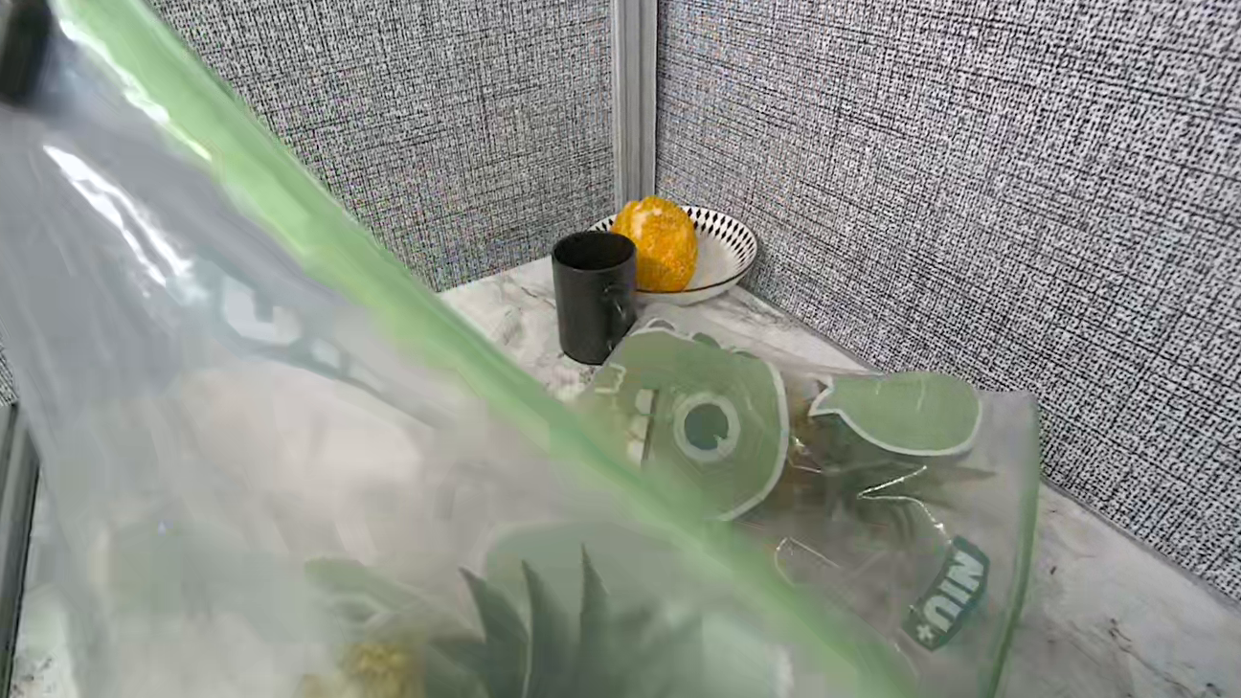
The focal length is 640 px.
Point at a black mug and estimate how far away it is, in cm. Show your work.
Pixel: (594, 258)
Edge pixels: (555, 298), (633, 298)
Span in the image = 633 - 555 = 78 px
True span ≈ 7.4 cm
Distance = focal length · true span / span in the image = 640 · 7.4 / 78 = 60.7 cm
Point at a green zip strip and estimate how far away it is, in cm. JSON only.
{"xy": [102, 14], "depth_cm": 9.2}
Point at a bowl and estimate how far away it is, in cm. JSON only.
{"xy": [728, 242], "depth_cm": 77.1}
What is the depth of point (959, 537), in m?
0.39
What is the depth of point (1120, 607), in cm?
42.1
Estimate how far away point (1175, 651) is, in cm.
39.7
